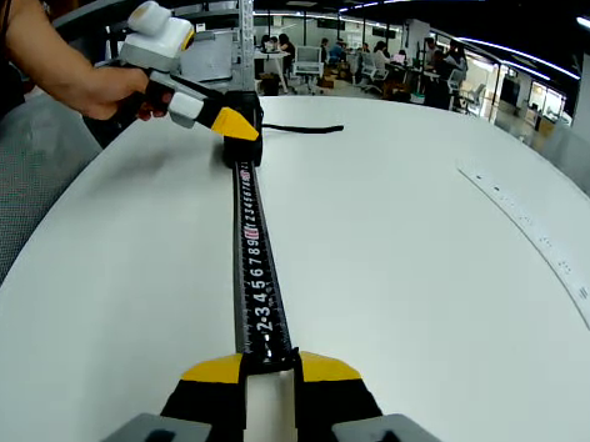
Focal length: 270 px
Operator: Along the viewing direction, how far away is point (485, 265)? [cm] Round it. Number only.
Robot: 19
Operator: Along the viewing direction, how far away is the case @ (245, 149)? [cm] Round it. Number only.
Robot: 29
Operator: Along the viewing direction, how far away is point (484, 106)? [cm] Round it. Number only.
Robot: 411
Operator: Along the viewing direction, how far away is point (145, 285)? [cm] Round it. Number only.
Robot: 16
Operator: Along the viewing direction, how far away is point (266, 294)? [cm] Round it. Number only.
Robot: 15
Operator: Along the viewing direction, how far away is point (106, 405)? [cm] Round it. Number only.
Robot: 9
